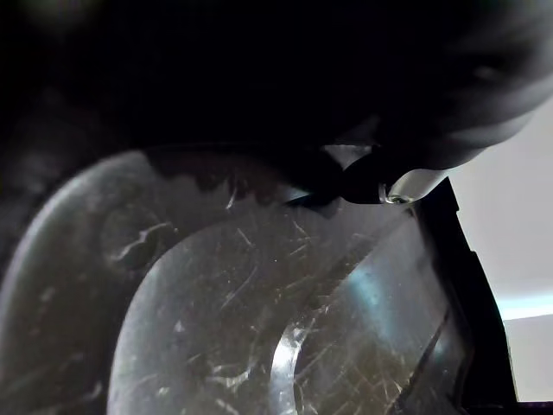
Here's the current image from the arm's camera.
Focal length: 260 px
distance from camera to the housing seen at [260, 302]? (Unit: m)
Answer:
Approximately 0.09 metres.
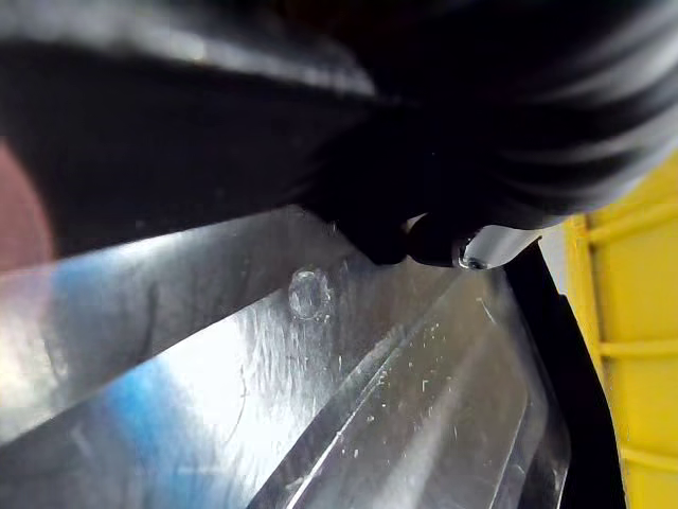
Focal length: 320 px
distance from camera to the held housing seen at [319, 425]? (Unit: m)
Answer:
Approximately 0.08 metres.
